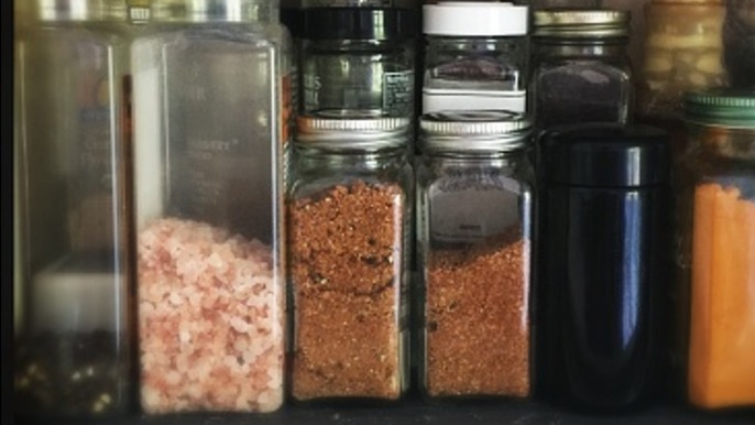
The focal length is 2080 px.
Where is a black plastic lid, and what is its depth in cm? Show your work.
Position in the image: (605, 155)
Opposite edges: (539, 154), (669, 156)
Span in the image = sqrt((669 - 539)^2 + (156 - 154)^2) = 130 px
Physical span ≈ 4.8 cm
Distance from the camera = focal length * physical span / span in the image = 2080 * 4.8 / 130 = 76.8 cm
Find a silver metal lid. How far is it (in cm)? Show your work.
Position in the image: (474, 131)
Opposite edges: (420, 133), (531, 130)
Span in the image = sqrt((531 - 420)^2 + (133 - 130)^2) = 111 px
Physical span ≈ 4.1 cm
Distance from the camera = focal length * physical span / span in the image = 2080 * 4.1 / 111 = 76.8 cm
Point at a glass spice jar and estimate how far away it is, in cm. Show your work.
Position in the image: (746, 251)
Opposite edges: (744, 405), (746, 93)
Span in the image = sqrt((746 - 744)^2 + (405 - 93)^2) = 312 px
Physical span ≈ 11.6 cm
Distance from the camera = focal length * physical span / span in the image = 2080 * 11.6 / 312 = 77.3 cm
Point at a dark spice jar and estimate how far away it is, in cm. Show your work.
Position in the image: (476, 254)
Opposite edges: (473, 398), (476, 111)
Span in the image = sqrt((476 - 473)^2 + (398 - 111)^2) = 287 px
Physical span ≈ 10.7 cm
Distance from the camera = focal length * physical span / span in the image = 2080 * 10.7 / 287 = 77.5 cm
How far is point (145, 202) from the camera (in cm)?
77.2
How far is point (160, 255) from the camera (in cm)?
76.7
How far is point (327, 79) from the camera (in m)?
0.818
